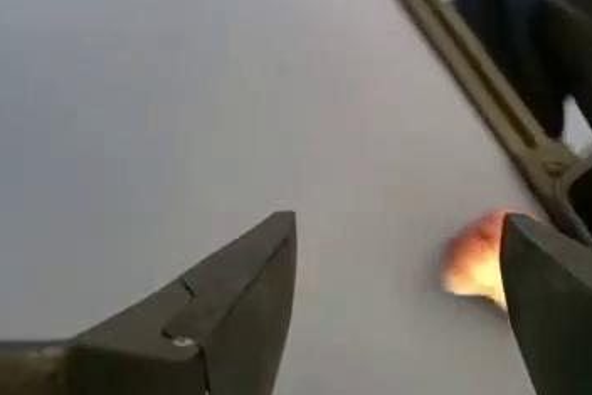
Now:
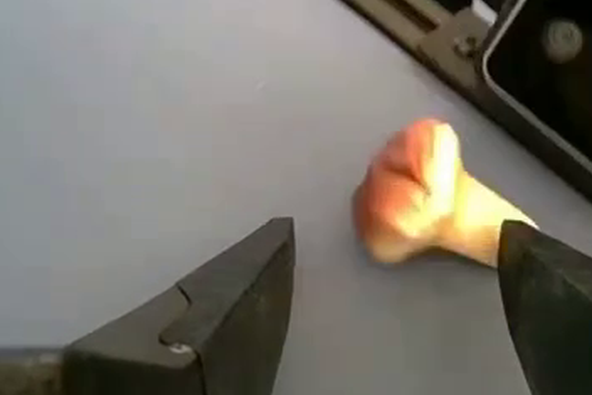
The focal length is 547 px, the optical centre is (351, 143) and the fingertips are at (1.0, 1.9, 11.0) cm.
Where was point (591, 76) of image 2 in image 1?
out of view
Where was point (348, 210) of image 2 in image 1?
[437, 254]
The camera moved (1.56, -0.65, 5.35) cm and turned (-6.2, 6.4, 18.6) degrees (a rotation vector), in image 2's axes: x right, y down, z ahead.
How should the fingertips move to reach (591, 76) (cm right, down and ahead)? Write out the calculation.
In image 1: out of view, so can't triangulate
Estimated depth ≈ 11.1 cm
Right of the camera = (x − centre x) × depth / focal length = (591 − 351) × 11.1 / 547 = 4.9 cm
Down from the camera = (y − centre y) × depth / focal length = (76 − 143) × 11.1 / 547 = -1.4 cm
From the fingertips = (right, down, depth) − fingertips = (4.9, -1.4, 11.1) − (1.0, 1.9, 11.0) = (3.9, -3.3, 0.1) cm
Between the fingers? no
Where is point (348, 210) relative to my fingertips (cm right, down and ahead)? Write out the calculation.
In image 1: (437, 254)
Lens distortion: small
Without the rotation = (437, 254) rotated by (6.2, -6.4, -18.6) degrees = (396, 171)
Disparity in x = 396 − 348 = 48 px
Pixels from centre = 396 − 351 = 45 px
Depth = (focal length × move right − pixels from centre × move ahead) / disparity = (547 × 1.56 − 45 × 5.35) / 48 = (853.32 − 240.75) / 48 = 612.57 / 48 = 12.8 cm
Right of the camera = (x − centre x) × depth / focal length = (348 − 351) × 12.8 / 547 = -0.1 cm
Down from the camera = (y − centre y) × depth / focal length = (210 − 143) × 12.8 / 547 = 1.6 cm
From the fingertips = (right, down, depth) − fingertips = (-0.1, 1.6, 12.8) − (1.0, 1.9, 11.0) = (-1.1, -0.3, 1.8) cm
Between the fingers? no
